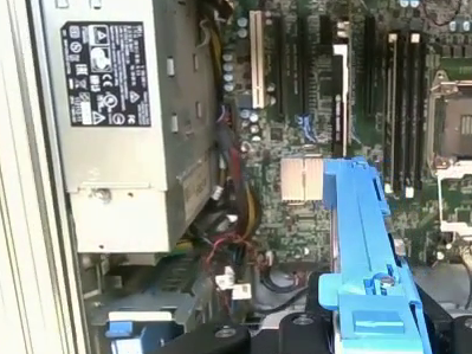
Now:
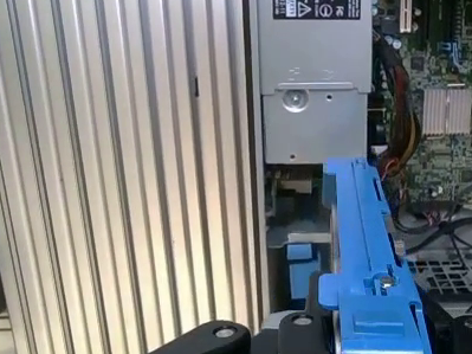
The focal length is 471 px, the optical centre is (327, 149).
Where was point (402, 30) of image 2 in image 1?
[255, 105]
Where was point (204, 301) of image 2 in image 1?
hidden
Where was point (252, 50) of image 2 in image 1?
[54, 154]
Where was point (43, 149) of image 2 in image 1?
out of view
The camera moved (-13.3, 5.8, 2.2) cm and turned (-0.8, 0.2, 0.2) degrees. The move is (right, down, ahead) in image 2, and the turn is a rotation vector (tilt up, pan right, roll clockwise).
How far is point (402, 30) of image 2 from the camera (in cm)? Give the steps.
Match in image 1: (255, 105)
Lens distortion: small
With the camera's turn undone = (255, 105) rotated by (0.8, -0.2, -0.2) degrees = (253, 99)
Shift in x = 253 − 402 = -149 px
Pixels from centre = 253 − 327 = -74 px
Depth = (focal length × move right − pixels from centre × move ahead) ÷ shift = (471 × (-13.3) − (-74) × 2.2) ÷ (-149) = (-6264.3 − (-162.8)) ÷ (-149) = -6101.5 ÷ (-149) = 40.9 cm
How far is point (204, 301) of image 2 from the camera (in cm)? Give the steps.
Match in image 1: hidden, so can't triangulate
Depth by eye ≈ 52.0 cm
